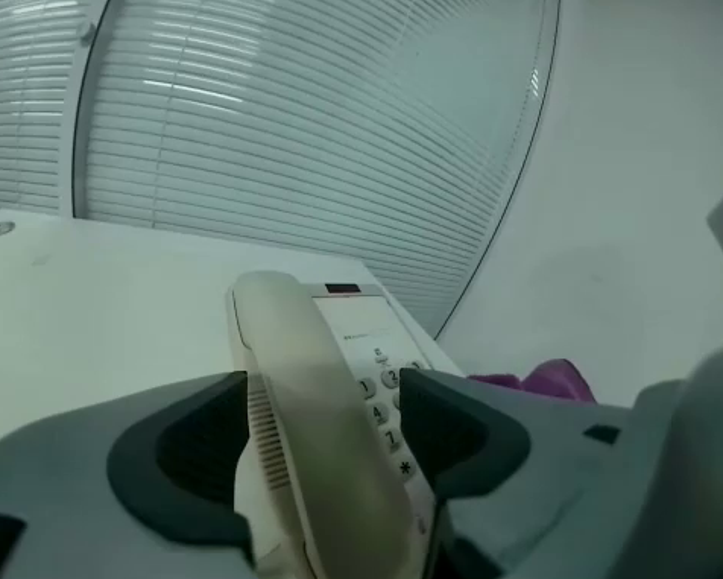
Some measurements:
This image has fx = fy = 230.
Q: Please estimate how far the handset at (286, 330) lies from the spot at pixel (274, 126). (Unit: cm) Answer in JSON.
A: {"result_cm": 38.4}
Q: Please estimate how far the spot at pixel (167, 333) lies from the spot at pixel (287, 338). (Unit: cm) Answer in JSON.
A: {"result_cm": 15.2}
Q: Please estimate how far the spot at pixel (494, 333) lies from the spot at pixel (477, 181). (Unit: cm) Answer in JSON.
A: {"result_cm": 51.4}
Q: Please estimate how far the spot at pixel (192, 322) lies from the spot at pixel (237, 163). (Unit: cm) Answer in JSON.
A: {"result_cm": 29.8}
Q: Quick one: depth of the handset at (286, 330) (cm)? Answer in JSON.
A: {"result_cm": 12.6}
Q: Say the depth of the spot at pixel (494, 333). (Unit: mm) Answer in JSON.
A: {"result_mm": 772}
